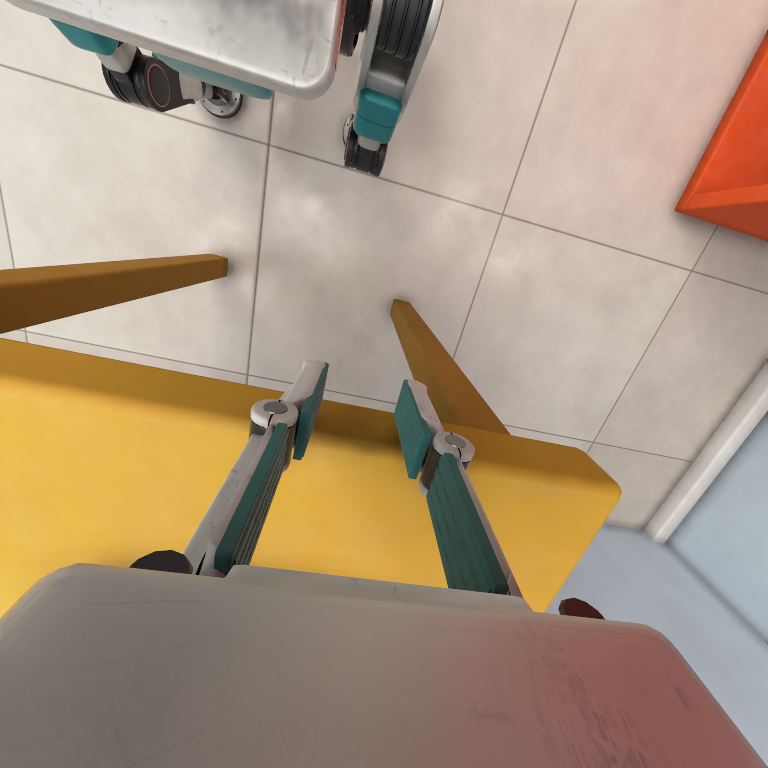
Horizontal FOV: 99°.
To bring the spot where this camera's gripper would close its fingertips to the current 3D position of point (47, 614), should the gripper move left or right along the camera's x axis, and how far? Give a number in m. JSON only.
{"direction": "left", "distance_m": 0.027}

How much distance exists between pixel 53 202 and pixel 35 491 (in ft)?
3.293

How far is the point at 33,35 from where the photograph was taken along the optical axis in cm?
67.8

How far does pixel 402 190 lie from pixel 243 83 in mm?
512

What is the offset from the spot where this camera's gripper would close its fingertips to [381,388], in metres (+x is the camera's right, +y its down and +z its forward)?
(0.003, 0.004, 0.870)

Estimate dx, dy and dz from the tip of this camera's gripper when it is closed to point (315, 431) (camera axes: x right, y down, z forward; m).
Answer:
(-0.026, 0.015, 0.006)

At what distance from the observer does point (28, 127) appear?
0.736 meters

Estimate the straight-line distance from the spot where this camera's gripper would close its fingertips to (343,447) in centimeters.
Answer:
2.6

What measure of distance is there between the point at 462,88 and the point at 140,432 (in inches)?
37.99

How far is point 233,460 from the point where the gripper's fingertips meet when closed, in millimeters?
75

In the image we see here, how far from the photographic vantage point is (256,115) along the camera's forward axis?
751 mm

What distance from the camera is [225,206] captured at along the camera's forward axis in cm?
81.9

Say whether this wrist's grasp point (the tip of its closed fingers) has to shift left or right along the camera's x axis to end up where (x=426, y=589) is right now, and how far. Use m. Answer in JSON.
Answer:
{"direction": "right", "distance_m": 0.019}

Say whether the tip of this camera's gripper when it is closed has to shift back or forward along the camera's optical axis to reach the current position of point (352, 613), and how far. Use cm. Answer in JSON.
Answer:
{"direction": "back", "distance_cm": 12.6}

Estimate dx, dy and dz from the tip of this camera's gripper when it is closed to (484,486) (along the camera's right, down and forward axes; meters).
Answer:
(0.070, 0.049, 0.020)

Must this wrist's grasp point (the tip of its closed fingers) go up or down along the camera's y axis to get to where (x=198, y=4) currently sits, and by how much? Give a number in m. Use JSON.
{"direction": "up", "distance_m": 0.333}

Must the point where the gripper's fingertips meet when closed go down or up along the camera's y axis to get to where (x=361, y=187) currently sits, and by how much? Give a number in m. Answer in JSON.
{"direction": "up", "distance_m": 0.502}

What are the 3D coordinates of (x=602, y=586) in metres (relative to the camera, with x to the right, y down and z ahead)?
(0.692, 0.641, 1.039)

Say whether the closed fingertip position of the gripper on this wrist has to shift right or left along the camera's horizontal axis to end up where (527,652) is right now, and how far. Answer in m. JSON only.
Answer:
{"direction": "right", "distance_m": 0.032}

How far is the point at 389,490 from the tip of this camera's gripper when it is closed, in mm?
56
